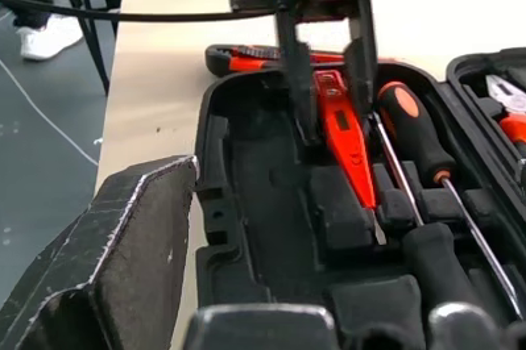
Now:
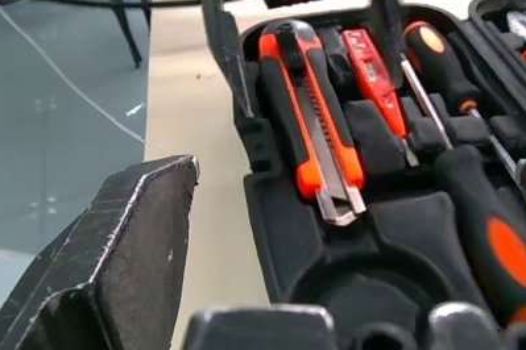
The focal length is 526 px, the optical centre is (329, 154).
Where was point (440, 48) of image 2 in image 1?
[416, 111]
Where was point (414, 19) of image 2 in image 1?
[390, 78]
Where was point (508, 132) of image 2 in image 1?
[481, 208]
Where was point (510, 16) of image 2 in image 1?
[489, 79]
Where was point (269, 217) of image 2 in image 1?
[221, 300]
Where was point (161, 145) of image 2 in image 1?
hidden
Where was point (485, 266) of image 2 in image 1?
out of view
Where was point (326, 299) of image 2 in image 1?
out of view
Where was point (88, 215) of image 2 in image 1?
on the gripper
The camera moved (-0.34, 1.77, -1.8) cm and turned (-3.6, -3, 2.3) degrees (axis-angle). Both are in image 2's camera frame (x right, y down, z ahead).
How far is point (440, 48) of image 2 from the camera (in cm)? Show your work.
Same point in image 1: (416, 111)
Lens distortion: small
With the camera's turn undone = (416, 111) rotated by (3.6, 3, -2.3) degrees = (443, 73)
Parallax in y = 73 - 48 = 25 px
Pixels from centre = 73 - 154 = -81 px
Depth = (focal length × move down - pixels from centre × move ahead) / parallax = (526 × 1.77 - (-81) × (-1.8)) / 25 = (931.02 - 145.8) / 25 = 785.22 / 25 = 31.4 cm
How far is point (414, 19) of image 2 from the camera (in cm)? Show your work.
Same point in image 1: (390, 78)
Lens distortion: small
With the camera's turn undone = (390, 78) rotated by (3.6, 3, -2.3) degrees = (415, 40)
Parallax in y = 40 - 19 = 21 px
Pixels from centre = 40 - 154 = -114 px
Depth = (focal length × move down - pixels from centre × move ahead) / parallax = (526 × 1.77 - (-114) × (-1.8)) / 21 = (931.02 - 205.2) / 21 = 725.82 / 21 = 34.6 cm
